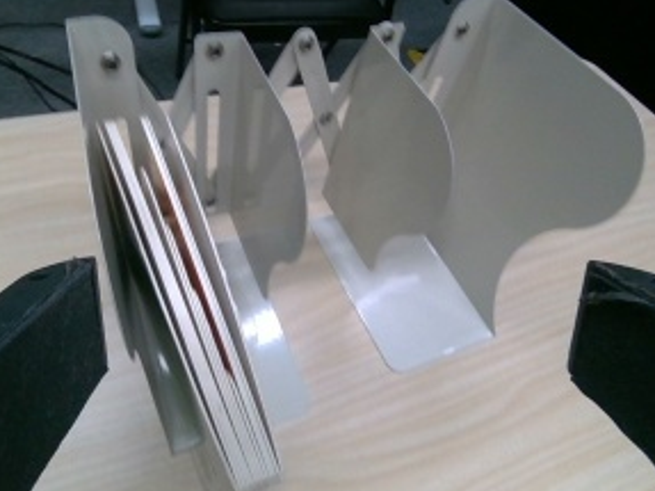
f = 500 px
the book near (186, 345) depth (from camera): 165 millimeters
